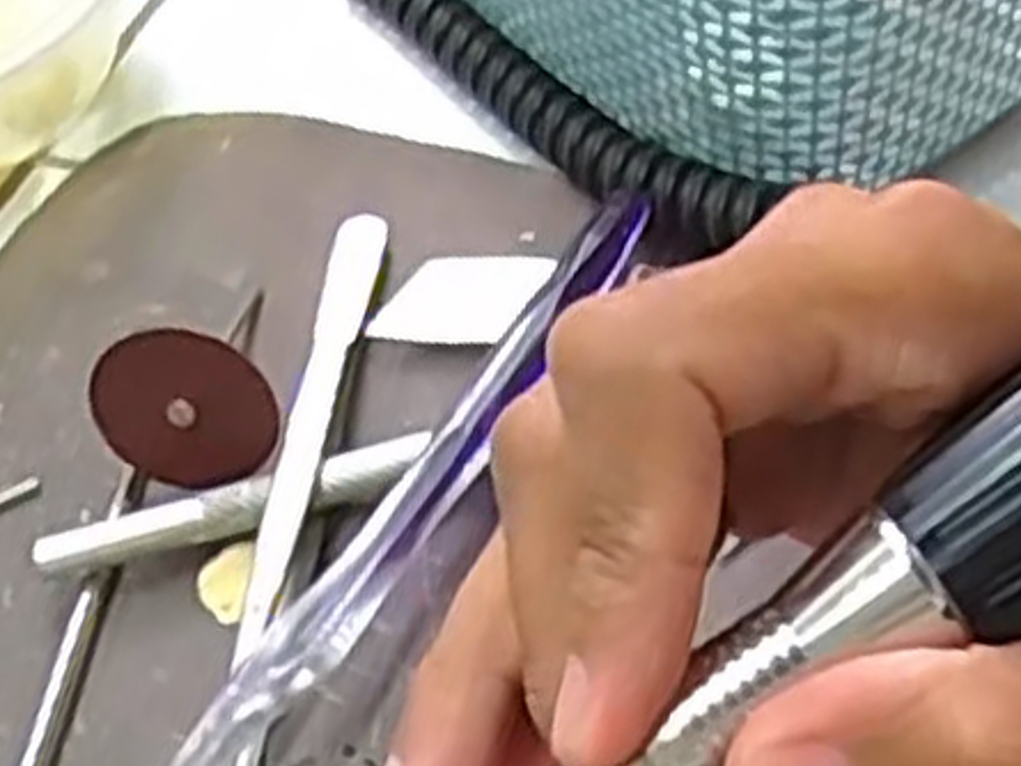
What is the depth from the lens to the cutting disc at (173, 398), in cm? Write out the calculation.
Edge pixels: (89, 408), (280, 408)
Physical size parallel to the image plane ≈ 3.4 cm
Apparent size = 280 - 89 = 191 px
Focal length ≈ 1530 px
Depth = focal length × physical size / apparent size = 1530 × 3.4 / 191 = 27.2 cm
